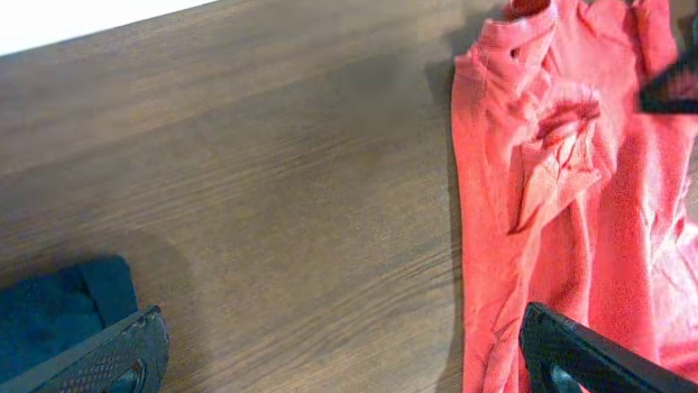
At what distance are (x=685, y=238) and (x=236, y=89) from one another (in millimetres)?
508

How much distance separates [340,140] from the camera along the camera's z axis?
391mm

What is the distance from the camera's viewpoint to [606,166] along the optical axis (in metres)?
0.403

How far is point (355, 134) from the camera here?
0.395 m

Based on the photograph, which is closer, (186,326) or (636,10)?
(186,326)

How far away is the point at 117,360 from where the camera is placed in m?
0.075

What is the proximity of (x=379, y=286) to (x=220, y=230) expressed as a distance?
16.1 centimetres

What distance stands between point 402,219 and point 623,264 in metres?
0.223

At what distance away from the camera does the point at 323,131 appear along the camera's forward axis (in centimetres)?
39.3

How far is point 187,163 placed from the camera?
37.0 cm

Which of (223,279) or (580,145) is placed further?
(580,145)

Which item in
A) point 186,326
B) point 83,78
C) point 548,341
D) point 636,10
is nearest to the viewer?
point 548,341

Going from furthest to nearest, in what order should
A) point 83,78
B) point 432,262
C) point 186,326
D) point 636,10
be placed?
1. point 636,10
2. point 83,78
3. point 432,262
4. point 186,326

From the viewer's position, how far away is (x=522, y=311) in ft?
1.131

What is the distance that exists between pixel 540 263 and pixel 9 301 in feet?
1.494

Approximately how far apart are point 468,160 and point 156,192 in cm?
32.2

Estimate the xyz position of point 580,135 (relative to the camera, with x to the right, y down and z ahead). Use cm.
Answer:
(25.2, -6.6, 39.4)

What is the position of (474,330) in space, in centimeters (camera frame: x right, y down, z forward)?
(11.5, 12.4, 33.6)

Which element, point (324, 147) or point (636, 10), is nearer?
point (324, 147)

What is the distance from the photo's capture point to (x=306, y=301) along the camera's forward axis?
1.096ft

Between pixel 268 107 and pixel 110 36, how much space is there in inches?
8.14

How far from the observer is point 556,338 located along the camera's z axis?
0.080m

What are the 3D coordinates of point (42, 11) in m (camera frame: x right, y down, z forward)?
(-0.320, -0.193, 0.374)
